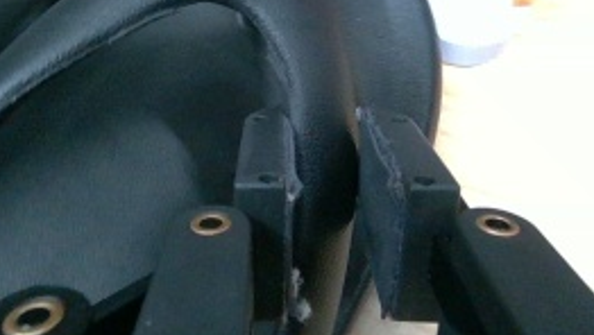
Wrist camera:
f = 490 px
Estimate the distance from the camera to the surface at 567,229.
Approx. 16.2 cm
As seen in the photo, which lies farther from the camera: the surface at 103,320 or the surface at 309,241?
The surface at 309,241
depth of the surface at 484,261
Approx. 6.4 cm
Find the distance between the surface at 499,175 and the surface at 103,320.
Approx. 14.4 cm
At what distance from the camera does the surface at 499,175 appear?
Approx. 17.2 cm
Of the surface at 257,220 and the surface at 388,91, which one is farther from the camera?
The surface at 388,91
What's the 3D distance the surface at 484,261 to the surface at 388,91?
Approx. 10.4 cm
